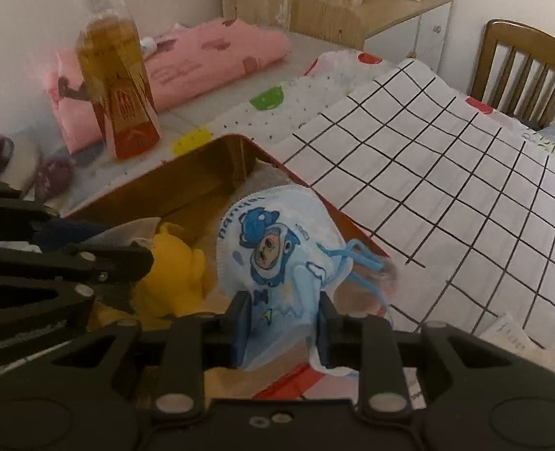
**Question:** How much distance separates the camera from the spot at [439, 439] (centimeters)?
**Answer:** 4.5 cm

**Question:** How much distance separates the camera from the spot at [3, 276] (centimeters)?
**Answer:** 8.9 cm

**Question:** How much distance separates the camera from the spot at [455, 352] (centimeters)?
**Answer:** 7.1 cm

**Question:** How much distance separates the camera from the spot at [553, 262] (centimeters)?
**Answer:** 27.8 cm

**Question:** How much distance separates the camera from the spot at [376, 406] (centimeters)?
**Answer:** 5.6 cm

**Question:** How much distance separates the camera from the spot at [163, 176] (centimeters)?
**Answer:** 28.0 cm

